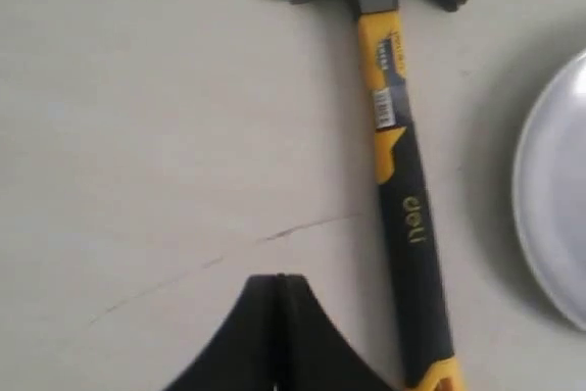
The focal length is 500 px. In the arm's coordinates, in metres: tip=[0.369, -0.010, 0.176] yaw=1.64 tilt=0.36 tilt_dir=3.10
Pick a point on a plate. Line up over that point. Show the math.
Plate: at (558, 159)
Going straight down, the gripper lands at: (264, 228)
Error right in the image ≈ 0.181 m
Error up in the image ≈ 0.043 m
Image right, in the arm's axes = (cos(yaw), sin(yaw)) = (cos(1.64), sin(1.64)) = (-0.069, 0.998)
Image up, in the arm's axes = (-sin(yaw), cos(yaw)) = (-0.998, -0.069)
Move = error right * image right + error up * image up = 0.181 * (-0.069, 0.998) + 0.043 * (-0.998, -0.069) = (-0.055, 0.178) m
Target = tip + move = (0.369, -0.010) + (-0.055, 0.178) = (0.314, 0.168) m
Distance to move = sqrt((-0.055)^2 + 0.178^2) = 0.186 m
Lined up before moving (within 0.02 m)? 0.186 >= 0.02, so no
